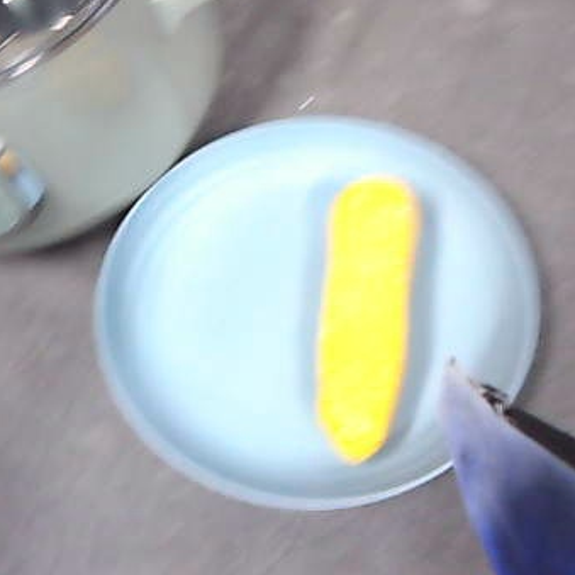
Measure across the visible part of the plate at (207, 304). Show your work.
Real size ≈ 19.9 cm
Edge pixels: (170, 463), (460, 160)
Apparent size = √((460 - 170)² + (463 - 160)²) = 419 px
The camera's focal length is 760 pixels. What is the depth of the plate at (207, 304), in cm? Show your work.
Distance from the camera = focal length · real size / apparent size = 760 · 19.9 / 419 = 36.1 cm
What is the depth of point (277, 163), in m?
0.409
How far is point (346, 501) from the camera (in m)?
0.309
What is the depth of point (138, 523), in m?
0.342
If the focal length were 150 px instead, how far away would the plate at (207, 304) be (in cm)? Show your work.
Distance from the camera = focal length · real size / apparent size = 150 · 19.9 / 419 = 7.1 cm
